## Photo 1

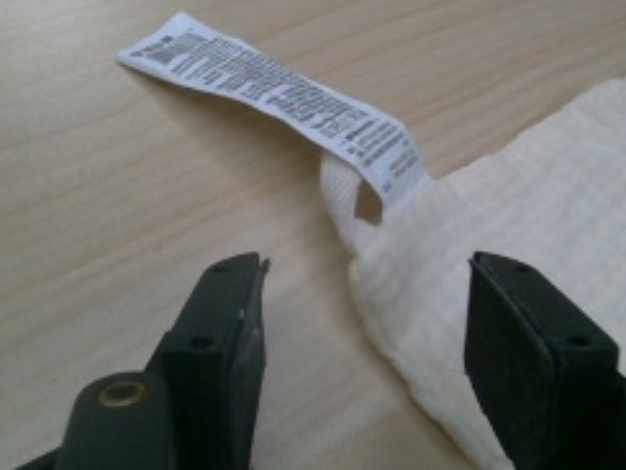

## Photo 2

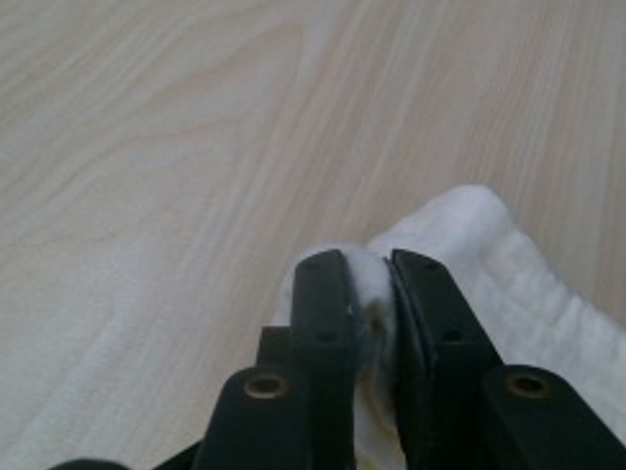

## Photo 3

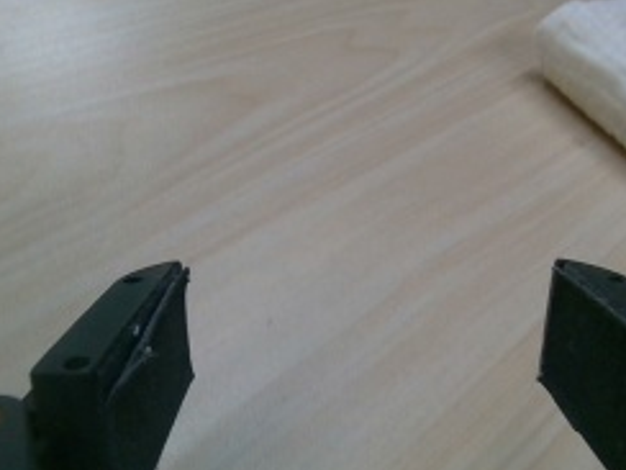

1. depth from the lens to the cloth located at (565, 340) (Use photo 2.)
6in.
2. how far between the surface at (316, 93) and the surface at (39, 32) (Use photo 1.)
approx 3in
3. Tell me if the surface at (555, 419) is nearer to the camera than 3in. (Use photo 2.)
Yes
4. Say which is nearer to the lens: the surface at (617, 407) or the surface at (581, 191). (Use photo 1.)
Should be the surface at (617, 407).
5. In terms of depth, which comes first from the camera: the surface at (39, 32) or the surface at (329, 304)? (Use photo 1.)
The surface at (329, 304) is the nearer one.
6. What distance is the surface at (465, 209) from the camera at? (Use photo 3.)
I'd estimate 9in.
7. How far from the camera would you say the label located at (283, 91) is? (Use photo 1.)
6in or so.
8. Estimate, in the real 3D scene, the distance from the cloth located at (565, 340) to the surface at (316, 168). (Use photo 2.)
roughly 4in
